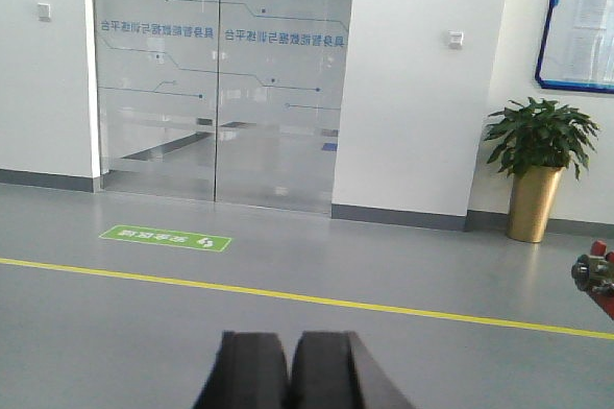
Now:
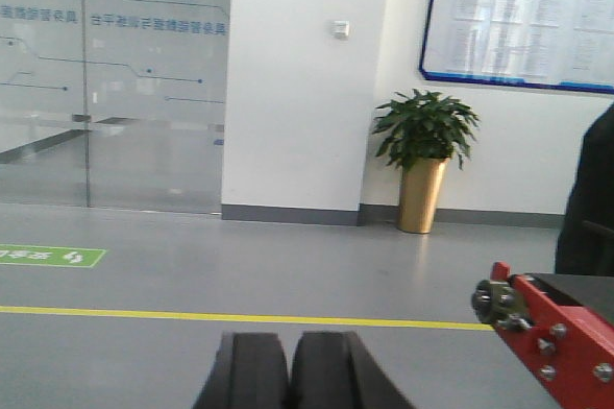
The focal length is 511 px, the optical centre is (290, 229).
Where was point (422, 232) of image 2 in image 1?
[533, 241]
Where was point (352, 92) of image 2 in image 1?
[465, 99]
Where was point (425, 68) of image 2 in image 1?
[542, 76]
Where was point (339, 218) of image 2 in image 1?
[446, 223]
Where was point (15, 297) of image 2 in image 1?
[158, 271]
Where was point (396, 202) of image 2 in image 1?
[506, 210]
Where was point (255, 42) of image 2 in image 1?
[372, 53]
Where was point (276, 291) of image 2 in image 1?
[381, 284]
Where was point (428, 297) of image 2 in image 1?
[534, 302]
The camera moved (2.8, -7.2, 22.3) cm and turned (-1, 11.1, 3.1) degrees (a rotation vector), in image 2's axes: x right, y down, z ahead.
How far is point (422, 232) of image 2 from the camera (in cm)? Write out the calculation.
Same point in image 1: (533, 241)
Lens distortion: small
Without the rotation = (533, 241) rotated by (1, -11.1, -3.1) degrees = (421, 222)
Shift in y = 222 - 232 = -10 px
Pixels from centre = 222 - 229 = -7 px
Depth = (focal length × move down - pixels from centre × move ahead) / shift = (511 × (-7.2) - (-7) × 22.3) / (-10) = (-3679.2 - (-156.1)) / (-10) = -3523.1 / (-10) = 352.3 cm
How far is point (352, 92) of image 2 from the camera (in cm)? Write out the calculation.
Same point in image 1: (465, 99)
Lens distortion: small
Without the rotation = (465, 99) rotated by (1, -11.1, -3.1) degrees = (354, 89)
Shift in y = 89 - 92 = -3 px, too small to triangulate
Depth ≈ 327.6 cm
